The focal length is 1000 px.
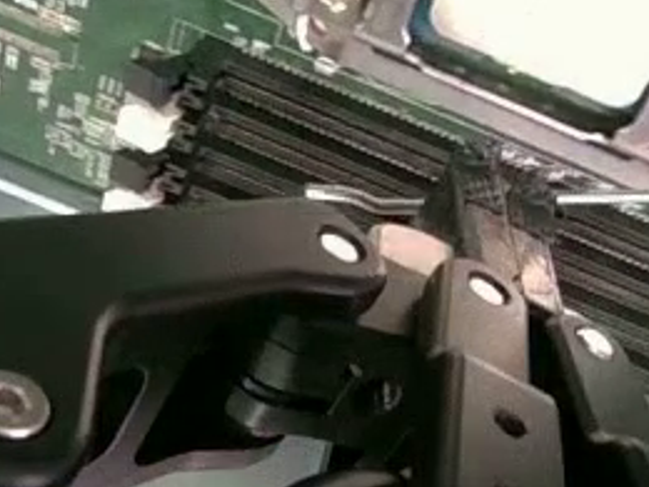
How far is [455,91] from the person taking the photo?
0.180 m

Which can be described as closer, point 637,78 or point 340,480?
point 340,480

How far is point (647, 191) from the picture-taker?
0.597 ft

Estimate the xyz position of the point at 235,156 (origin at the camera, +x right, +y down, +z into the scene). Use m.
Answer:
(-0.017, -0.017, 0.199)

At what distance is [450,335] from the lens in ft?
0.346

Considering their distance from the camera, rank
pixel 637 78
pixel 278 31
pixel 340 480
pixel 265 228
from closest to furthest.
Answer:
pixel 340 480, pixel 265 228, pixel 637 78, pixel 278 31

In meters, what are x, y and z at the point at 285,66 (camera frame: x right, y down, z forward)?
(-0.007, -0.033, 0.190)

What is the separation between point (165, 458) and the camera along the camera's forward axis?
0.101 m

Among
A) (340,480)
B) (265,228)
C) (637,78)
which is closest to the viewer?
(340,480)

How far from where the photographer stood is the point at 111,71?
20.1 cm

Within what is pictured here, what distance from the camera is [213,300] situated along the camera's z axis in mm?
96

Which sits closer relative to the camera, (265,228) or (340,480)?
(340,480)

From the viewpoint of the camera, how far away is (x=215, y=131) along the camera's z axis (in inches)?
7.72

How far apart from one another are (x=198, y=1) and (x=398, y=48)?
0.039 m

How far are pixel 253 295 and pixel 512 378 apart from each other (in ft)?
0.090

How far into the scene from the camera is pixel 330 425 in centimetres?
11.2

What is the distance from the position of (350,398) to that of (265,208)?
23mm

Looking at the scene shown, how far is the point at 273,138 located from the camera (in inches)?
7.74

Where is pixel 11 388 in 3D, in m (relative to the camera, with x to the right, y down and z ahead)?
(-0.023, 0.011, 0.074)

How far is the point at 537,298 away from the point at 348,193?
0.076 m

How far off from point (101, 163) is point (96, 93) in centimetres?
1.7

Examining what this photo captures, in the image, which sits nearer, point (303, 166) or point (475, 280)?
point (475, 280)

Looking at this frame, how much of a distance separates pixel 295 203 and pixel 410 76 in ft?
0.234
